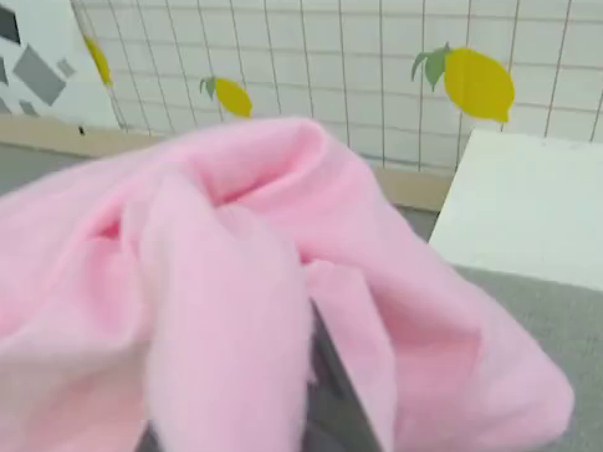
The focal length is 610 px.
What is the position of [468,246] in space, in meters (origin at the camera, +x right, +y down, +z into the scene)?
(0.164, 0.021, 0.632)

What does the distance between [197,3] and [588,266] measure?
0.56 m

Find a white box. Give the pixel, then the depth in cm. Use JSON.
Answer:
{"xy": [560, 212], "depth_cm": 65.7}

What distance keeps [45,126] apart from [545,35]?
81.2 cm

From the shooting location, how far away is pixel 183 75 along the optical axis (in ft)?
2.91

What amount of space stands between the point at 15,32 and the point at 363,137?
57.4 cm

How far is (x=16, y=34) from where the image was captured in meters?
0.94

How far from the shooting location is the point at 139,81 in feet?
3.02

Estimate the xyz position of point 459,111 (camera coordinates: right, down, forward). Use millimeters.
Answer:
(187, -139, 774)

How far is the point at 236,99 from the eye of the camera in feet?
2.89

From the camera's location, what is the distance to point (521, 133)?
76.3 cm

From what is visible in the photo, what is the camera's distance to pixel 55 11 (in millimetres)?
882

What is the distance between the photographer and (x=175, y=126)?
95.7 cm

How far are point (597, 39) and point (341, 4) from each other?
0.28 m

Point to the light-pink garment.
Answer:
[239, 291]

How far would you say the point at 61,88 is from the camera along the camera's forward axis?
38.83 inches
